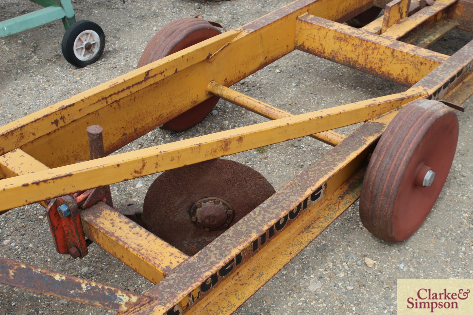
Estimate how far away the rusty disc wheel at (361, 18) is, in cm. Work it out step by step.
Opposite edges: (350, 26), (381, 8)
Real size ≈ 38.0 cm
Size in pixels = √((381 − 350)² + (26 − 8)²) = 36 px
Focal length ≈ 460 px
Depth = focal length × real size / size in pixels = 460 × 38.0 / 36 = 485.6 cm
